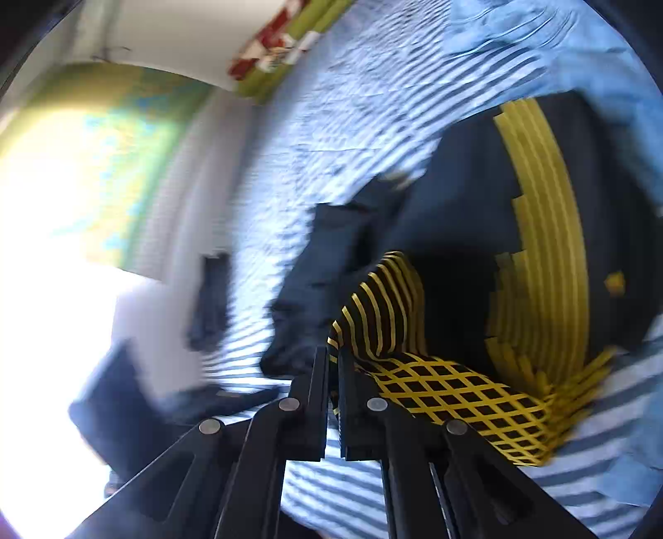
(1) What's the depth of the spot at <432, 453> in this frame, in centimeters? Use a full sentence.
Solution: Along the camera's viewing axis, the spot at <432, 453> is 5.8 centimeters out.
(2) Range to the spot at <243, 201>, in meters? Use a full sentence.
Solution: The estimated depth of the spot at <243, 201> from the camera is 0.805 meters.
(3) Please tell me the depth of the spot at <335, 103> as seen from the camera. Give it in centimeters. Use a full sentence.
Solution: The distance from the camera to the spot at <335, 103> is 38.5 centimeters.
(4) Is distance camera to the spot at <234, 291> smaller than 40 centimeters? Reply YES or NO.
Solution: NO
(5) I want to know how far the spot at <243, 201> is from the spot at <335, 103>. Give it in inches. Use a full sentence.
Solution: The segment joining the spot at <243, 201> and the spot at <335, 103> has a length of 20.6 inches.
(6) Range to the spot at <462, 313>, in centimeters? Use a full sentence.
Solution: The spot at <462, 313> sits 15.3 centimeters from the camera.
